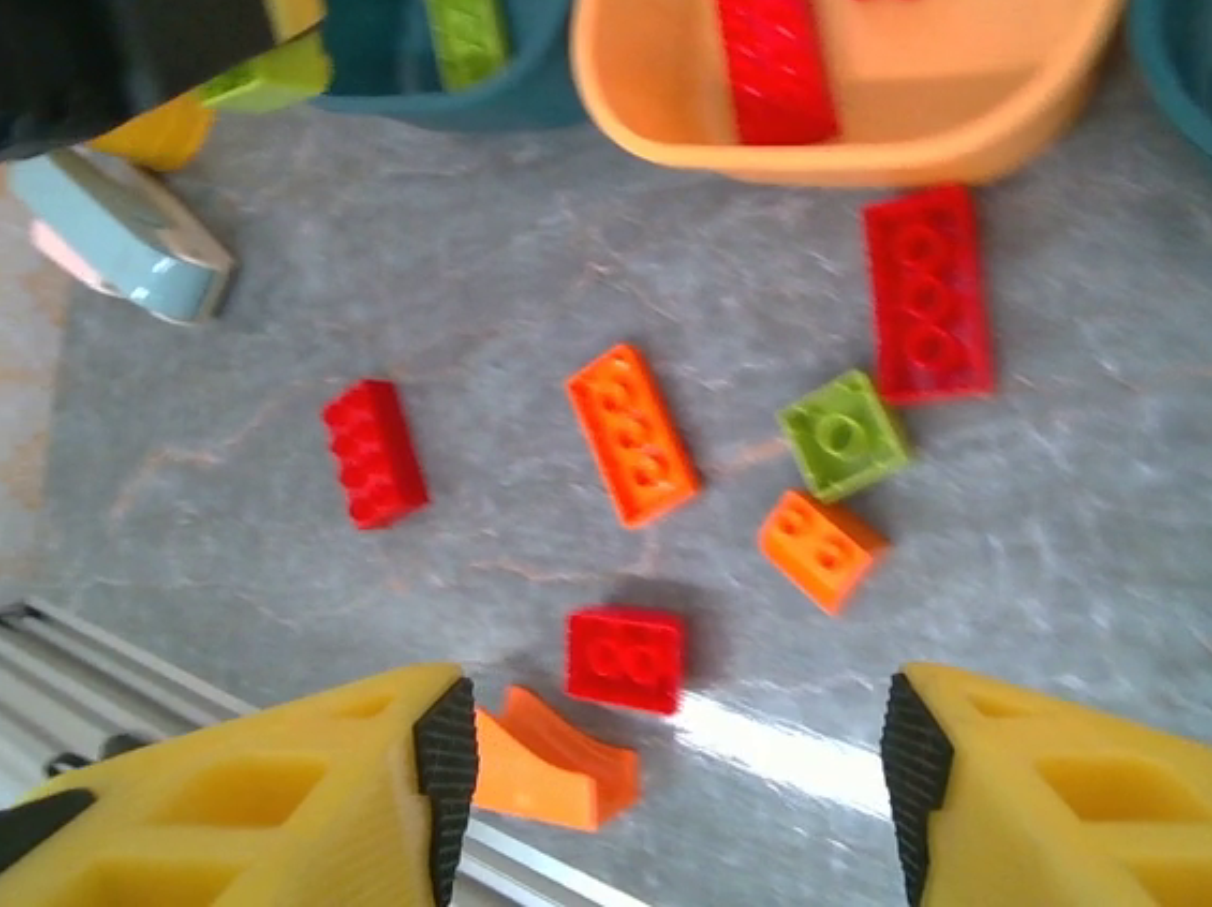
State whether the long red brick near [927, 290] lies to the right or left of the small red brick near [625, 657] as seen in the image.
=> Right
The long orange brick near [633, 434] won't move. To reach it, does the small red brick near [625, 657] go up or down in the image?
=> Up
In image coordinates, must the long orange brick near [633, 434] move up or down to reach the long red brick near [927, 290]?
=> Up
